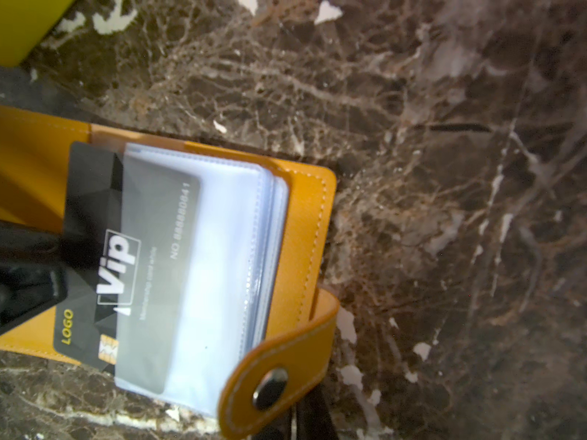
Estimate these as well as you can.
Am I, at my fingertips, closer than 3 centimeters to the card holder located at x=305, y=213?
No.
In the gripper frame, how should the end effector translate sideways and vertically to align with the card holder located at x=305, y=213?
Right: 0.5 centimeters, up: 5.4 centimeters.
